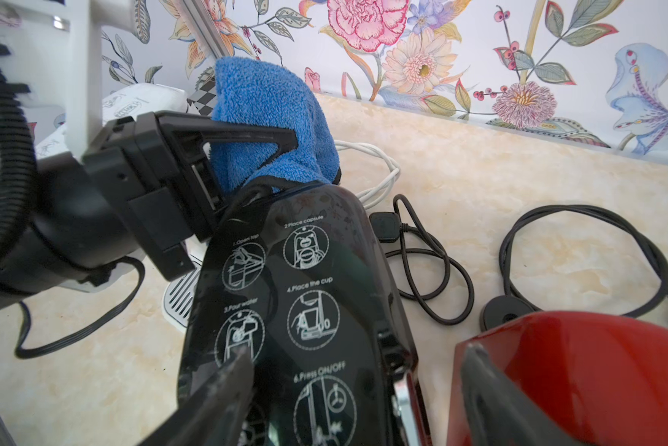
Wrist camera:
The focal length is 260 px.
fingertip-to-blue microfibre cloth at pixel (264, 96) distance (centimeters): 16.0
